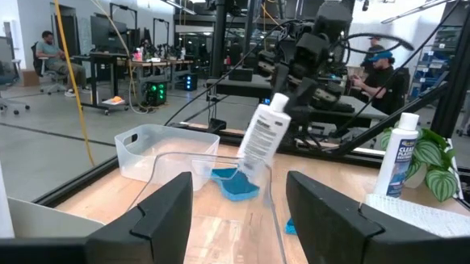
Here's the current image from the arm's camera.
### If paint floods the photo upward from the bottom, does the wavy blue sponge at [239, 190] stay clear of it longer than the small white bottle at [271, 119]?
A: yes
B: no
B

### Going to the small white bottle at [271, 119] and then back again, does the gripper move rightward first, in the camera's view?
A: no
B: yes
B

